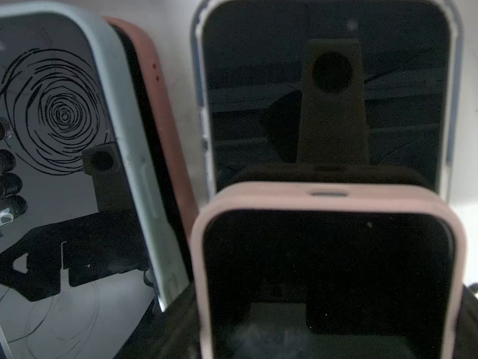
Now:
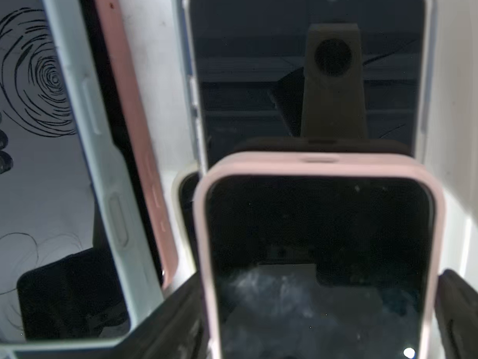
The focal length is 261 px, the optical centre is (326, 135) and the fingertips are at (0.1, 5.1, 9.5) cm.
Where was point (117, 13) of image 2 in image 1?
[161, 83]
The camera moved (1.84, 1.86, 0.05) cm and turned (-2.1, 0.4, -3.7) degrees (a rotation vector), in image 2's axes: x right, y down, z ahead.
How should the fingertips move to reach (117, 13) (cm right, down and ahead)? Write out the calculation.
Same point in image 1: (161, 83)
Lens distortion: small, but non-square pixels can throw off triangulation
Depth by eye ≈ 10.7 cm
Right of the camera ≈ -8.6 cm
Down from the camera ≈ -4.7 cm
Offset = (right, down, depth) - fingertips = (-8.6, -4.7, 10.7) - (0.1, 5.1, 9.5) = (-8.7, -9.8, 1.2) cm
Is that point where the fingertips would close? no
